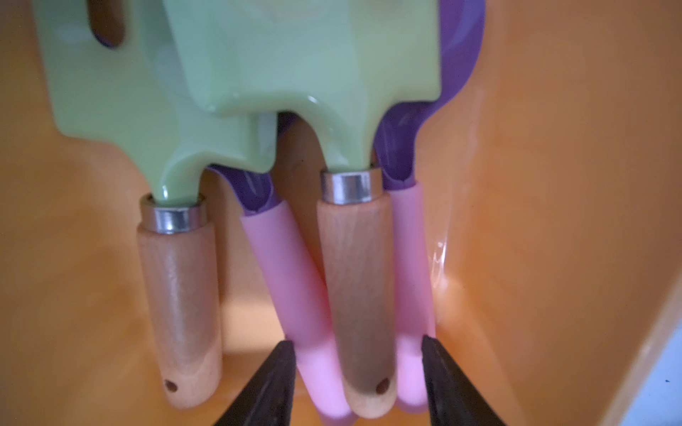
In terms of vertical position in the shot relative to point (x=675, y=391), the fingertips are further up.
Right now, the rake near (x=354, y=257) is 4.7 centimeters from the gripper tips.
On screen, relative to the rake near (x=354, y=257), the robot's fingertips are lower.
